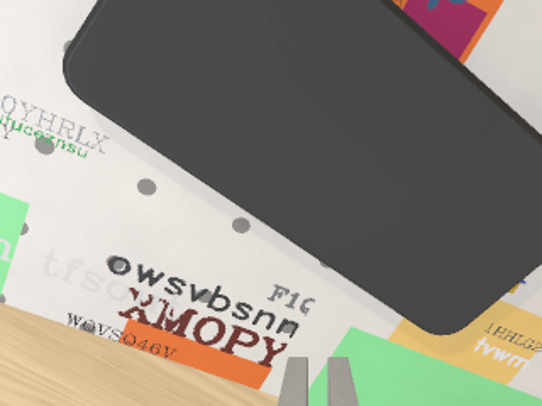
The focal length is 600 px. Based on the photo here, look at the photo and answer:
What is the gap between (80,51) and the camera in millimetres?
151

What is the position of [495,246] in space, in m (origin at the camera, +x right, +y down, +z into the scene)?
(0.066, 0.013, 0.173)

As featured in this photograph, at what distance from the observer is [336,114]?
0.509 ft

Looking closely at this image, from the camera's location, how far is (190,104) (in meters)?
0.156

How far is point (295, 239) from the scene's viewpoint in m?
0.175

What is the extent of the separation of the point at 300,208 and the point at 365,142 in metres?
0.027

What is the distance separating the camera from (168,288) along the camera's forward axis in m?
0.195

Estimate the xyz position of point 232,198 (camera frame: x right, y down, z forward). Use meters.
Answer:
(-0.011, -0.001, 0.169)

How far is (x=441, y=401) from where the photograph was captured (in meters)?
0.216

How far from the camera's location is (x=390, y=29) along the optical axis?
144 mm

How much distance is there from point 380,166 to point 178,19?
0.064 metres

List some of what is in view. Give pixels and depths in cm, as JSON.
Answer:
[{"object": "phone", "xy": [322, 107], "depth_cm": 15.4}]

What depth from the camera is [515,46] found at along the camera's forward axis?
0.152 m
